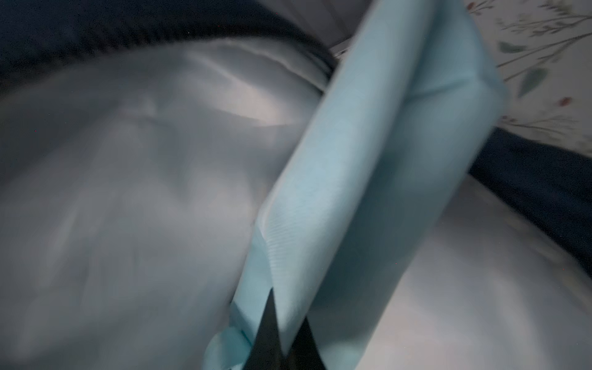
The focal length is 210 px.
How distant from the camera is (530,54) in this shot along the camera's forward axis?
0.21 metres

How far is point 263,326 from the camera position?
7.1 cm

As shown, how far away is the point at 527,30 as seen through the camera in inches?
8.43

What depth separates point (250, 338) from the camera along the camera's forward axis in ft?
0.38

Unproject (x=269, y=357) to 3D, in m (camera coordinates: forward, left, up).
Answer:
(0.058, 0.005, -0.047)

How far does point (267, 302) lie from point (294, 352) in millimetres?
23

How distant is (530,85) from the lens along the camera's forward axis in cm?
20.4

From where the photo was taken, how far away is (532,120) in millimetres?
197

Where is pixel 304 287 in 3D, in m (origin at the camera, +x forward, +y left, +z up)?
(0.077, -0.006, -0.037)

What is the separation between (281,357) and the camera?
0.197 ft

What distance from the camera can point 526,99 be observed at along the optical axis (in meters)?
0.20

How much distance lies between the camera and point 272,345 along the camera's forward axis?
0.205 feet

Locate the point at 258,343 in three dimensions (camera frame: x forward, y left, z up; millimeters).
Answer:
(63, 8, -46)
